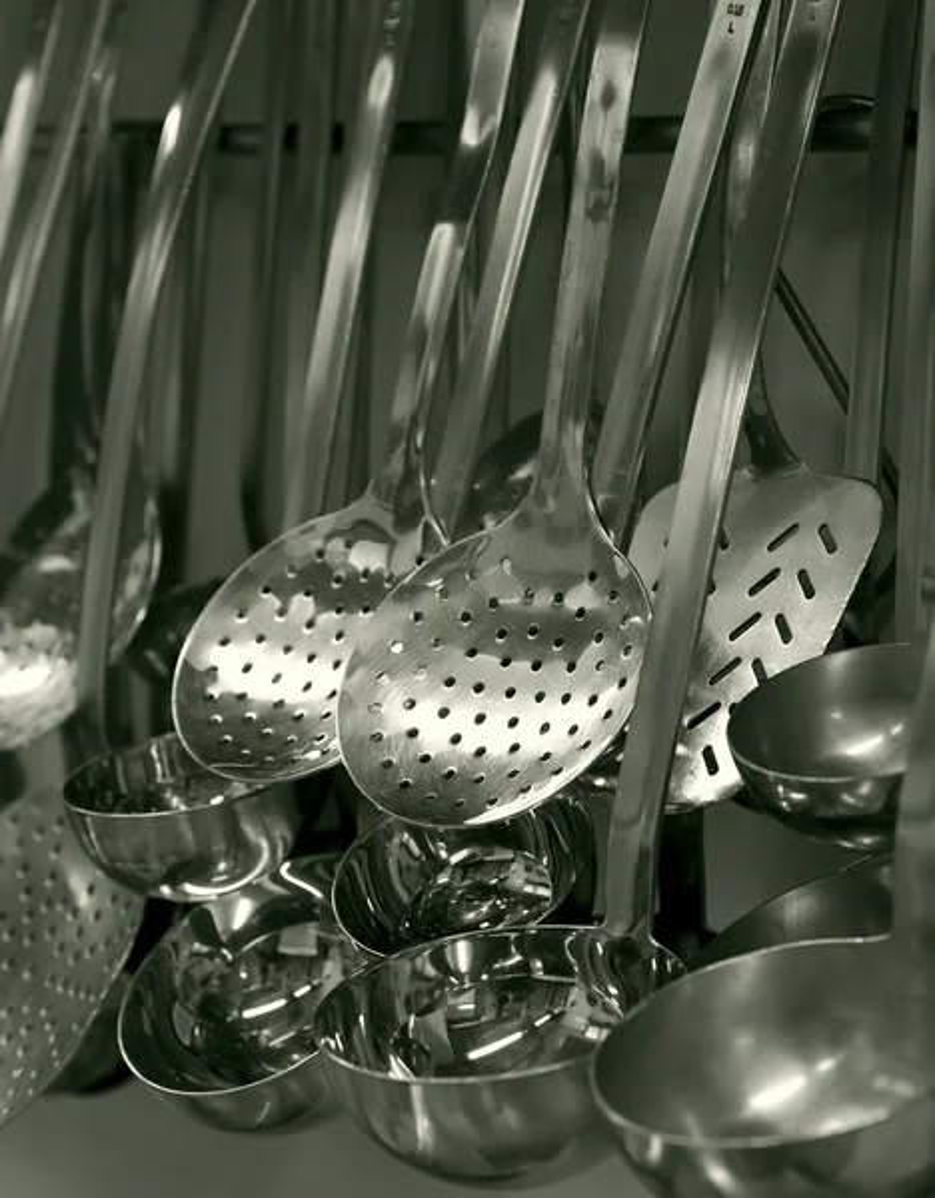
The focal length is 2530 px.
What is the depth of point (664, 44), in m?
0.70
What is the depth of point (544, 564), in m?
0.64
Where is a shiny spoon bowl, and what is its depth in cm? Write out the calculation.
Location: (240, 1003)
Opposite edges: (188, 1115), (310, 857)
Apparent size = √((310 − 188)² + (1115 − 857)²) = 285 px
Real size ≈ 8.0 cm
Distance = focal length × real size ÷ apparent size = 2530 × 8.0 ÷ 285 = 71.0 cm
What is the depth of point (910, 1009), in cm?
55.2
